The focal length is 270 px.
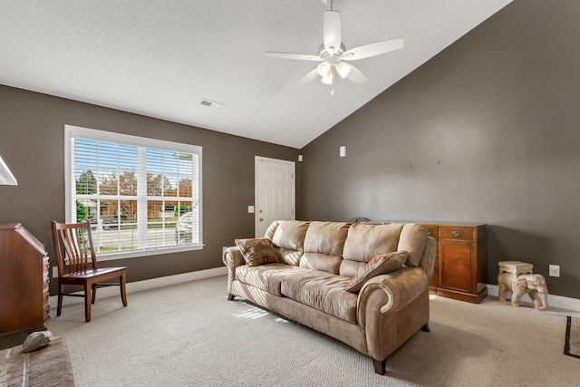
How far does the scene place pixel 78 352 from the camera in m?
2.21

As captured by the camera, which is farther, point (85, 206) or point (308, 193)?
point (308, 193)

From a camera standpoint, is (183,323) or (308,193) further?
(308,193)

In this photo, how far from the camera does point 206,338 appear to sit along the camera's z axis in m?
2.42

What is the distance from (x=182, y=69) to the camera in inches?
123

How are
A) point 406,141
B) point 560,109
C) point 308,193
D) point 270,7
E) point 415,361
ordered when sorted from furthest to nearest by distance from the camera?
point 308,193 > point 406,141 > point 560,109 > point 270,7 > point 415,361

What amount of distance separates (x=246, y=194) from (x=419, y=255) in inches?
132

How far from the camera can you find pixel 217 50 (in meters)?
2.97

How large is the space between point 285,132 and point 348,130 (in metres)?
1.21

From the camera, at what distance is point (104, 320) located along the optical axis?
2824 mm

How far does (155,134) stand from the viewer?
13.2ft

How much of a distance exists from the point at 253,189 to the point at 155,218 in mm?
1784

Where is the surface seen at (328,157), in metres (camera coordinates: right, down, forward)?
(0.78, -0.73, 5.45)

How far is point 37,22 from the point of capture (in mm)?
2307

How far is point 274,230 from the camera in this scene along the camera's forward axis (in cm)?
383

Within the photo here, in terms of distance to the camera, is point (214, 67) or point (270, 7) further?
point (214, 67)

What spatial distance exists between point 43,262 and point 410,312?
332 centimetres

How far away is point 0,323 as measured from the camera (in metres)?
2.32

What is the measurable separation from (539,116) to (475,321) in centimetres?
253

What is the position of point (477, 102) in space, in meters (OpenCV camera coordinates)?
(2.54, -1.23, 3.66)

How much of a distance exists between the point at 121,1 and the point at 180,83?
1131 mm

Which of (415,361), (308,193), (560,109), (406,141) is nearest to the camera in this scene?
(415,361)

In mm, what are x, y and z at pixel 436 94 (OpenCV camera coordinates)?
(2181, -1472, 4012)
